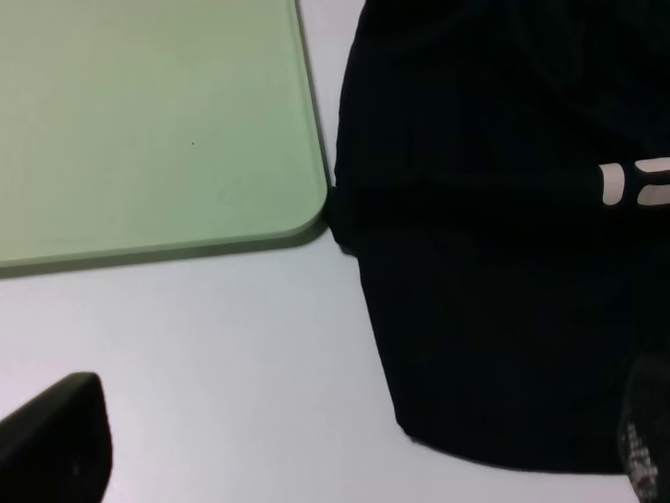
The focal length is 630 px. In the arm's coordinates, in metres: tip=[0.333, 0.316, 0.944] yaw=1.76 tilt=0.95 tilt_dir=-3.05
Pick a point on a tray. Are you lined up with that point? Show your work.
Tray: at (146, 115)
Where the gripper would land if it went straight down: below the picture
Offset right in the picture ≈ -0.110 m
Offset up in the picture ≈ 0.281 m
Picture right, in the arm's axes = (cos(yaw), sin(yaw)) = (cos(1.76), sin(1.76)) = (-0.188, 0.982)
Picture up, in the arm's axes = (-sin(yaw), cos(yaw)) = (-0.982, -0.188)
Move = offset right · picture right + offset up · picture up = -0.110 · (-0.188, 0.982) + 0.281 · (-0.982, -0.188) = (-0.255, -0.161) m
Target = tip + move = (0.333, 0.316) + (-0.255, -0.161) = (0.078, 0.155) m
Length of the move = √((-0.255)² + (-0.161)²) = 0.302 m
Lined up (within 0.02 m)? 0.302 ≥ 0.02, so no
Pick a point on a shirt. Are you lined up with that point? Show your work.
Shirt: at (482, 263)
Where the gripper would land if it went straight down: below the picture
Offset right in the picture ≈ 0.117 m
Offset up in the picture ≈ 0.164 m
Picture right, in the arm's axes = (cos(yaw), sin(yaw)) = (cos(1.76), sin(1.76)) = (-0.188, 0.982)
Picture up, in the arm's axes = (-sin(yaw), cos(yaw)) = (-0.982, -0.188)
Move = offset right · picture right + offset up · picture up = 0.117 · (-0.188, 0.982) + 0.164 · (-0.982, -0.188) = (-0.183, 0.084) m
Target = tip + move = (0.333, 0.316) + (-0.183, 0.084) = (0.150, 0.400) m
Length of the move = √((-0.183)² + 0.084²) = 0.201 m
Lined up (within 0.02 m)? 0.201 ≥ 0.02, so no
